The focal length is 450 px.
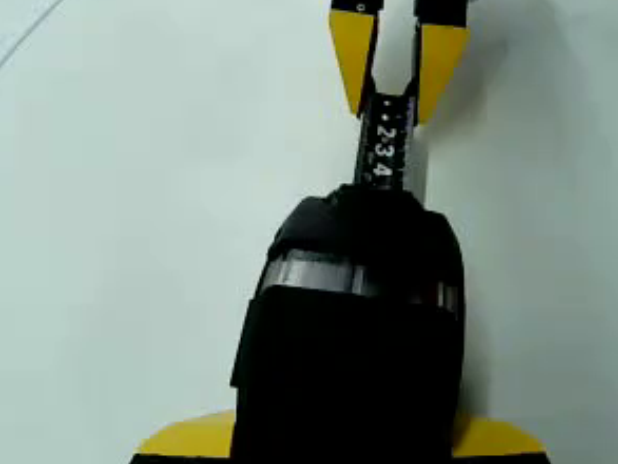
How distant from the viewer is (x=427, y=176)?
0.204 meters

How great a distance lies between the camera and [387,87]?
0.238m

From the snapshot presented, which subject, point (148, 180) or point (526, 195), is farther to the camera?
point (148, 180)

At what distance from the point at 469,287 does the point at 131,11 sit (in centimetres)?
34.8

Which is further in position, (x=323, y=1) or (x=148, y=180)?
(x=323, y=1)

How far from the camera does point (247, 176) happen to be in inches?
8.58

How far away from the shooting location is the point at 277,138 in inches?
9.00

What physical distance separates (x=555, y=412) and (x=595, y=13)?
29.6 centimetres

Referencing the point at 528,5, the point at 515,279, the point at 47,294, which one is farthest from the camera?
the point at 528,5

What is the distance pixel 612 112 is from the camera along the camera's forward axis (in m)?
0.209

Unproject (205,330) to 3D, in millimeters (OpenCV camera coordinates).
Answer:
(-43, 41, 179)

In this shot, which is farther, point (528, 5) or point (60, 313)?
point (528, 5)

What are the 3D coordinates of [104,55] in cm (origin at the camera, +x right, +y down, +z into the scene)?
(-16.2, -13.1, 30.3)

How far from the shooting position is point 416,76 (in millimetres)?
202

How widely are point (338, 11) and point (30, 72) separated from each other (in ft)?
0.943

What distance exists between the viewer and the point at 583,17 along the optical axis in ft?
0.855

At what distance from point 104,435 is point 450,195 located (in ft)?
0.608

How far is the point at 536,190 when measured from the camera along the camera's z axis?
190 millimetres

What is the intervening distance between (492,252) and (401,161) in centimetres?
5.7

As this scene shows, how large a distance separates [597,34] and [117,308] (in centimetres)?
34.5

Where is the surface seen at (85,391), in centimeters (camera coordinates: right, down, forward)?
(-9.9, 7.0, 17.0)

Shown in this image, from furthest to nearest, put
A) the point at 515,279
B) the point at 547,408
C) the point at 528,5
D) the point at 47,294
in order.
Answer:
the point at 528,5, the point at 47,294, the point at 515,279, the point at 547,408

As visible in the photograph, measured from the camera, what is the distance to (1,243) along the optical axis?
22.0 centimetres
